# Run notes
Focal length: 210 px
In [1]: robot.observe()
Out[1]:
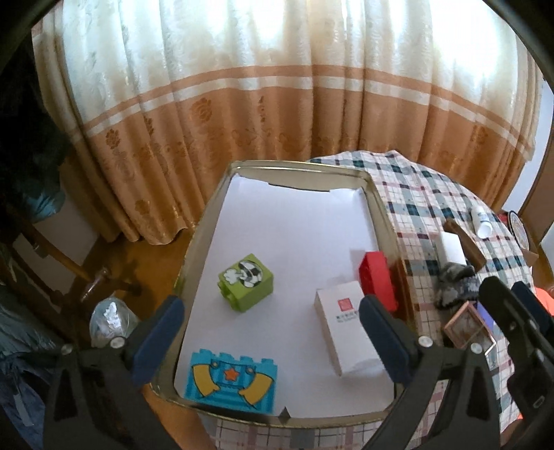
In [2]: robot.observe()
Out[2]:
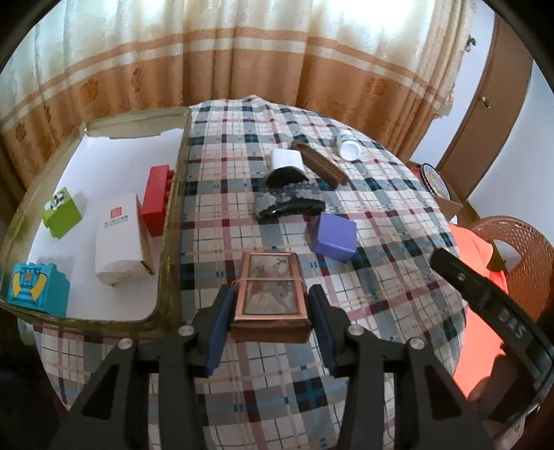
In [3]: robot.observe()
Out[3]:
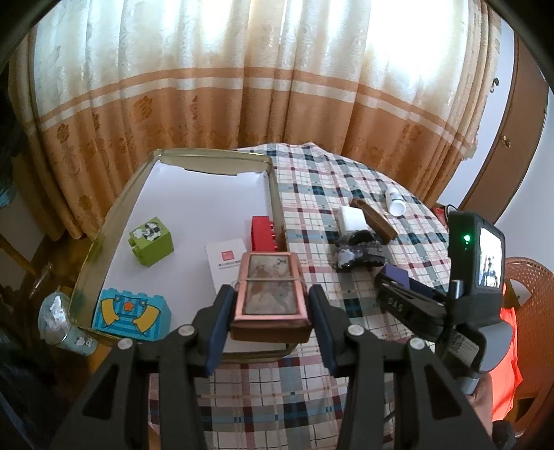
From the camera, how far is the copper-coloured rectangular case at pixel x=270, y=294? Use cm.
11.2 centimetres from the camera.

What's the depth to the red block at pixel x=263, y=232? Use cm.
It's about 22.4 centimetres away.

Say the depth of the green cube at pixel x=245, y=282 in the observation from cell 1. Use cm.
17.2 centimetres or so.

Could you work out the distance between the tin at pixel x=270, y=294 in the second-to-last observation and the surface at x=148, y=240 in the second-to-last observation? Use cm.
About 12.2 centimetres apart.

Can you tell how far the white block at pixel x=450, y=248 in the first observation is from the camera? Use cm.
Looks like 20.4 centimetres.

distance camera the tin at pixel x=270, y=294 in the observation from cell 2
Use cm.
11.0 centimetres from the camera.

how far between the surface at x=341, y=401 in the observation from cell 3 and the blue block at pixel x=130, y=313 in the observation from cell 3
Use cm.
Close to 19.9 centimetres.

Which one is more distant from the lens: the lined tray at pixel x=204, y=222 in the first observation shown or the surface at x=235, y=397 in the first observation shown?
The lined tray at pixel x=204, y=222 in the first observation shown lies farther out.

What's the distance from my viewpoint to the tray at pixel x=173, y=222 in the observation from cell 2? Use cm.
14.3 centimetres from the camera.

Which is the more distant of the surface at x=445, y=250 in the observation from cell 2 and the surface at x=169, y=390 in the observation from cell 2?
Farther: the surface at x=445, y=250 in the observation from cell 2

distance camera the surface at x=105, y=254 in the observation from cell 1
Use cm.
102.0 centimetres or so.

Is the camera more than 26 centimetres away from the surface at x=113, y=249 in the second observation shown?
No.

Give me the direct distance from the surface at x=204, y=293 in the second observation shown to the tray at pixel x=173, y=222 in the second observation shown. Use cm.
Just about 6.0 centimetres.

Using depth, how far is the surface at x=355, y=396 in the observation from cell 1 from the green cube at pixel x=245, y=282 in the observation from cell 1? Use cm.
I'd say 13.9 centimetres.

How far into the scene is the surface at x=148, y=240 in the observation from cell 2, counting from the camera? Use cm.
That's 16.3 centimetres.

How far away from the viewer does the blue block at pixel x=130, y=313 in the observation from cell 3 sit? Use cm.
Its depth is about 13.4 centimetres.

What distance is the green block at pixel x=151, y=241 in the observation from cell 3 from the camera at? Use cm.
18.8 centimetres, roughly.

